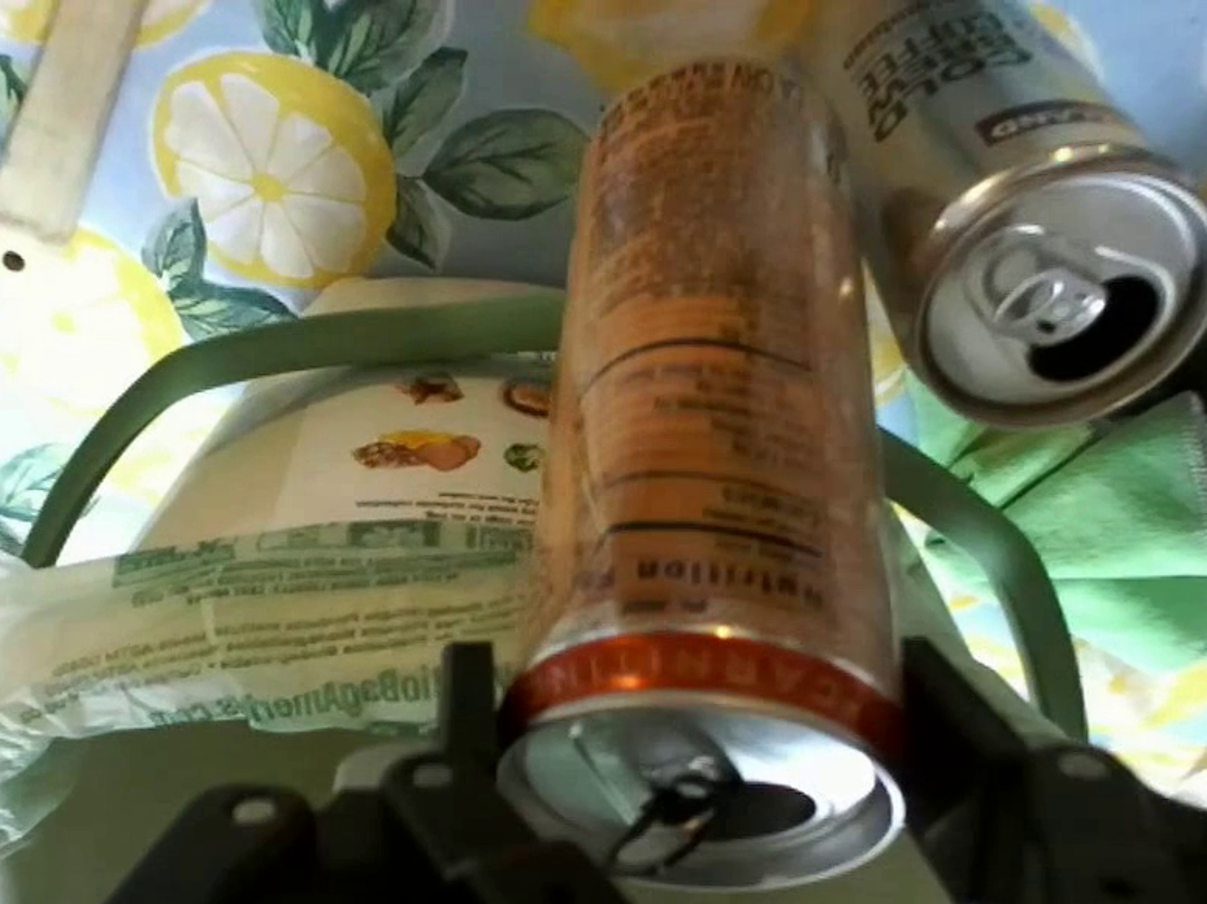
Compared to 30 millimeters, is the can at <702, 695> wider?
Yes
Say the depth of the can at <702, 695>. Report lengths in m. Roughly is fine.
I'd estimate 0.13 meters.
